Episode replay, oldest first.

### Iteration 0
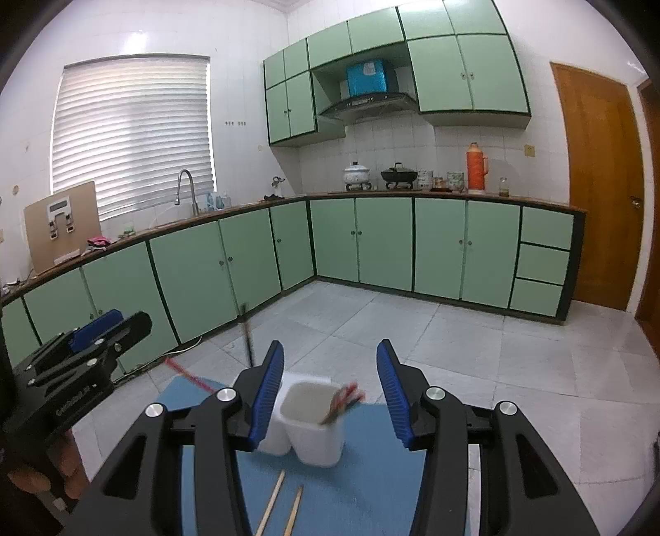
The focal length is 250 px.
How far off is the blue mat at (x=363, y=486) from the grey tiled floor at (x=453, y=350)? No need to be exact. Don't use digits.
one hundred fifteen centimetres
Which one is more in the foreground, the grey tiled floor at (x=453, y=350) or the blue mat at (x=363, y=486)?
the blue mat

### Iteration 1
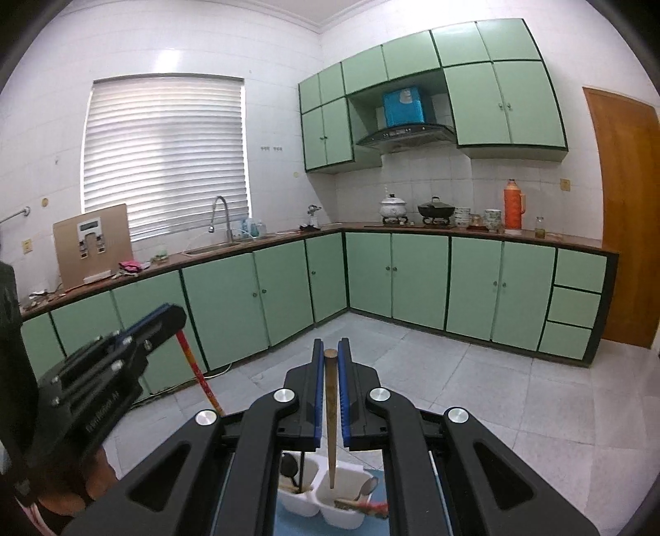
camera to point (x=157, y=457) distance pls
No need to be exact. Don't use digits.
four centimetres
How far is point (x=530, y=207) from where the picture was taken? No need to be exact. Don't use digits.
one hundred forty-three centimetres
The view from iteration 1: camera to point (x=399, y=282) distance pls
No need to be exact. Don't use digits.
one hundred eighty-eight centimetres
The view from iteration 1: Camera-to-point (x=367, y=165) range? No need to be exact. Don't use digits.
two hundred twenty-six centimetres
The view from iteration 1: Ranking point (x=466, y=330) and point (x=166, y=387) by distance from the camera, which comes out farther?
point (x=466, y=330)
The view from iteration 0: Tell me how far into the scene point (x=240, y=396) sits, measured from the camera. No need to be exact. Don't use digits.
eight centimetres
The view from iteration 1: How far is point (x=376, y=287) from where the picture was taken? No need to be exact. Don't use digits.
two hundred five centimetres
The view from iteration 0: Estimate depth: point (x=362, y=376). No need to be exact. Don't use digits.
one hundred thirteen centimetres
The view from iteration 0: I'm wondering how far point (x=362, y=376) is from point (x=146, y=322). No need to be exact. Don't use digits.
one hundred eleven centimetres
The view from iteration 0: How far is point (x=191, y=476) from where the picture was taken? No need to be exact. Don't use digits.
twenty-six centimetres
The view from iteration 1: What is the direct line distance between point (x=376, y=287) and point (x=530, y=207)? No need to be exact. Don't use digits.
one hundred forty-five centimetres
